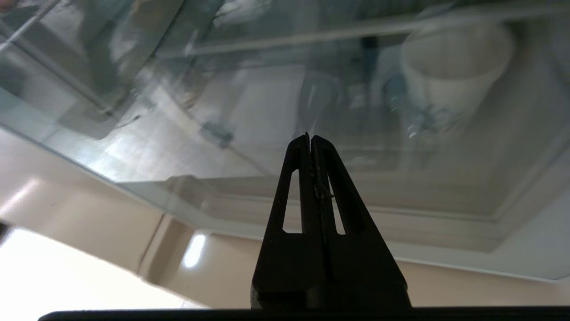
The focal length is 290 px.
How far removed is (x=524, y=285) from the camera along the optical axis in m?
0.261

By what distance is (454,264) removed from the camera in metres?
0.278

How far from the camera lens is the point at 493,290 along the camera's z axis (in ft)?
0.875

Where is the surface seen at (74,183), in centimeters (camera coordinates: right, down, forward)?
(-40.3, 4.4, 54.6)

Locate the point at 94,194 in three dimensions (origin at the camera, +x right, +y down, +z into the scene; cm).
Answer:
(-34.3, 6.0, 51.2)

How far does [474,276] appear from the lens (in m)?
0.275

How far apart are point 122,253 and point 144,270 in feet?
0.266

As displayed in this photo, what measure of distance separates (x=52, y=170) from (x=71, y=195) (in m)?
0.112

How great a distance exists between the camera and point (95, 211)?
488 millimetres

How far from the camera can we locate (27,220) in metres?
0.537

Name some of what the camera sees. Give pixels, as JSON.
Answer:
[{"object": "white glass-fronted mini fridge", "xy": [285, 89]}]

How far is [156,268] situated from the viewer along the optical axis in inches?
15.04

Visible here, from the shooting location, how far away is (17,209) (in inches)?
22.19
